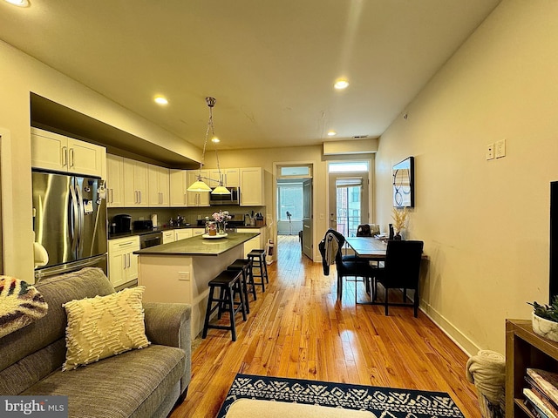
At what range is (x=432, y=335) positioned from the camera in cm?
253

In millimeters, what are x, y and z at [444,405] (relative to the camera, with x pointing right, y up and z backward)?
(1109, -1320, -1633)

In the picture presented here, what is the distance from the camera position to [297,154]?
233 inches

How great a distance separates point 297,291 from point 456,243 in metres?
2.30

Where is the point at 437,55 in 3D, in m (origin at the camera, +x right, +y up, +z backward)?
(1.56, 1.51, -2.39)

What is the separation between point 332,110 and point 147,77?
8.19 ft

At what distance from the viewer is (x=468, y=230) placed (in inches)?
87.4

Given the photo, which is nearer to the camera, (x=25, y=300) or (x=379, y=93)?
(x=25, y=300)

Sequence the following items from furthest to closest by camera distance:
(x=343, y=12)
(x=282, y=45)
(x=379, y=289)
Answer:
1. (x=379, y=289)
2. (x=282, y=45)
3. (x=343, y=12)

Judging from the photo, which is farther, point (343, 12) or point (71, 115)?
point (71, 115)

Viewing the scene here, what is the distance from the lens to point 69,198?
9.36ft

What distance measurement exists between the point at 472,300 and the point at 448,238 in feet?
2.12

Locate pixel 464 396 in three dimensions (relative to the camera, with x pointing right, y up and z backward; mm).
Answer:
(1307, -1326, -1717)

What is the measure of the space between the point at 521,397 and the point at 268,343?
1821 mm

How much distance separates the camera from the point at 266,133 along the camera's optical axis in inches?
193

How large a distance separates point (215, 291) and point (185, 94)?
2.61 m

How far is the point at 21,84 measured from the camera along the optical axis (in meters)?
2.25

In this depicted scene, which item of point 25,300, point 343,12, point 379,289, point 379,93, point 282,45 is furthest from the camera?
point 379,289

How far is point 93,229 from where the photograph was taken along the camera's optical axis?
3213mm

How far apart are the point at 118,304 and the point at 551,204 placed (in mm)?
2420

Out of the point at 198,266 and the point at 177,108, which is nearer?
the point at 198,266

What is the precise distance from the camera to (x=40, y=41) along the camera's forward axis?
213 cm

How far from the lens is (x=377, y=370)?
1996 mm
